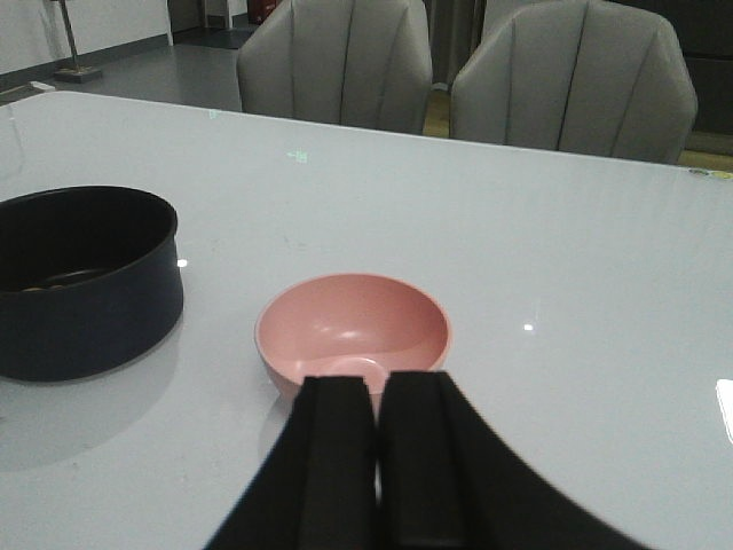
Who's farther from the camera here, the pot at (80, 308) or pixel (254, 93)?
Pixel (254, 93).

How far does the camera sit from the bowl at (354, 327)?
About 44.5 cm.

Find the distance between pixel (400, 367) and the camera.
About 42.2 cm.

